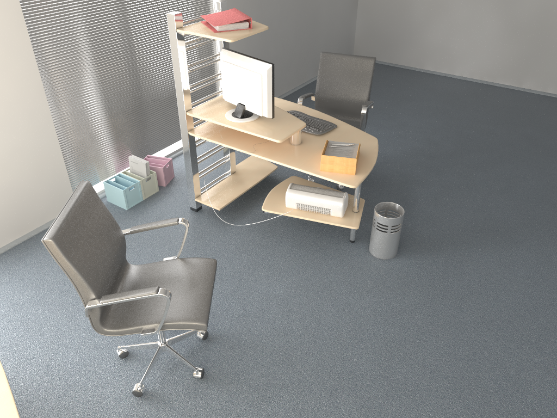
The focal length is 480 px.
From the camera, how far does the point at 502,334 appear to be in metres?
2.94

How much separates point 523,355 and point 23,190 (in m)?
3.55

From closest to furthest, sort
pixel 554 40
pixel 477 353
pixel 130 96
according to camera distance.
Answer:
pixel 477 353 → pixel 130 96 → pixel 554 40

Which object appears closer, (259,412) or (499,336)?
(259,412)

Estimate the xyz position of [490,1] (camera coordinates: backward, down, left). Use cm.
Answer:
(-613, -263, -269)

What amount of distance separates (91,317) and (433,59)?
6130 millimetres

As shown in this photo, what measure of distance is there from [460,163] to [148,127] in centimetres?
303

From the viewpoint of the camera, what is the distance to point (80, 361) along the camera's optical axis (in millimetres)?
2773

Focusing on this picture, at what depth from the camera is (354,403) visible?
8.37 ft

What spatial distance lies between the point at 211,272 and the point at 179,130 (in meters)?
2.63

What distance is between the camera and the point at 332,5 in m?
6.49

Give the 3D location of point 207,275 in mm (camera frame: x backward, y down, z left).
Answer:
(-2577, 356, 379)

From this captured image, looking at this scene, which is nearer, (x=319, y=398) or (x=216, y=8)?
(x=319, y=398)

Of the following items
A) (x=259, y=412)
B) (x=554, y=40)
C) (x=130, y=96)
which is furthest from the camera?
(x=554, y=40)

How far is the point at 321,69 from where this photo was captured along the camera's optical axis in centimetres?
425

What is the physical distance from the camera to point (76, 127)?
12.7 feet

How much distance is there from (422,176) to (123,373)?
10.3 feet

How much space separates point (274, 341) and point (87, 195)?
1.36m

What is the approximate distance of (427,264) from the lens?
3476 millimetres

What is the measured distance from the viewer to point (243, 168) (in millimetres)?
4349

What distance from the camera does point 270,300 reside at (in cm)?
318

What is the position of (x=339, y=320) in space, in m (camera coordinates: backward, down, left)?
(-3.04, 0.70, -0.39)

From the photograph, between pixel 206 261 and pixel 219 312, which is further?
pixel 219 312
